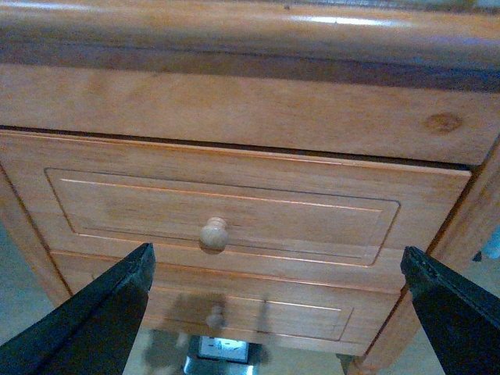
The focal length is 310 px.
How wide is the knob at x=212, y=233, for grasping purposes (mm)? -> around 27 mm
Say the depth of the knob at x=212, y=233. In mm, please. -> around 275 mm
